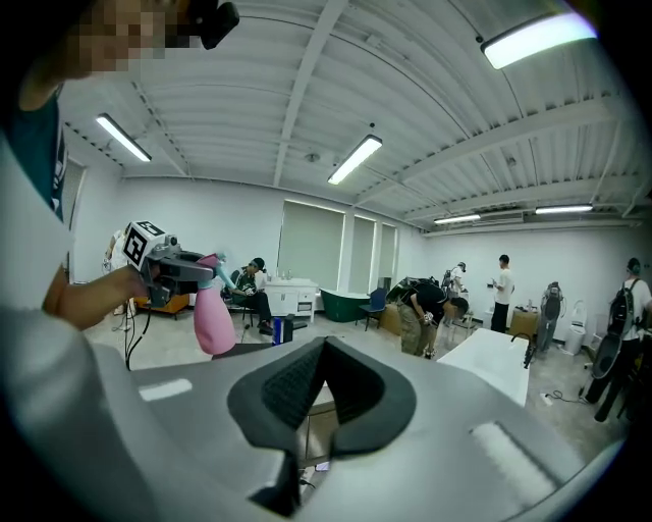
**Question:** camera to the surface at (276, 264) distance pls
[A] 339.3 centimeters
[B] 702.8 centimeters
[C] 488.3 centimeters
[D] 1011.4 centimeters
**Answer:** A

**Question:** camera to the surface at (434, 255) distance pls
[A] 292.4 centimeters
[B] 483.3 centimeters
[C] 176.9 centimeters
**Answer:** B

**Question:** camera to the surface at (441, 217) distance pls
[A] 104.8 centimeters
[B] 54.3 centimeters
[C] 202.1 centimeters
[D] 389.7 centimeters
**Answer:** D

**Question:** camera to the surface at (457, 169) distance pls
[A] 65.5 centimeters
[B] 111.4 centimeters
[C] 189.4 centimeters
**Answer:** C

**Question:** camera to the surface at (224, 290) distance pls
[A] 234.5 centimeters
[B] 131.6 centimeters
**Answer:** A

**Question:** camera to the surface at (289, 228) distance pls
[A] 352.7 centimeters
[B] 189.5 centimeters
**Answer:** A

